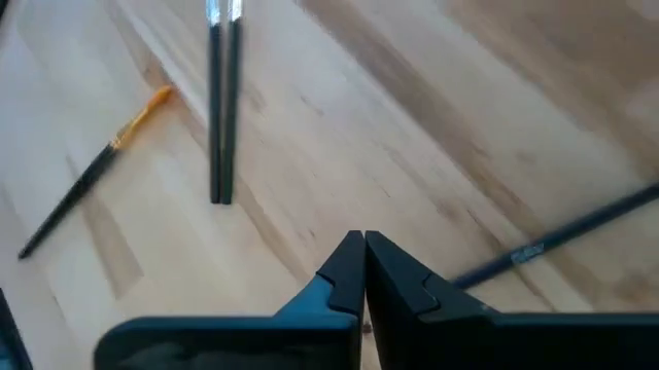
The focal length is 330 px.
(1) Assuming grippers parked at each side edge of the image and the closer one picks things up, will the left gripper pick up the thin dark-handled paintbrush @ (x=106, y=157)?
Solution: yes
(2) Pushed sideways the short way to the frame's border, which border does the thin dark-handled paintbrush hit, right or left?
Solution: left
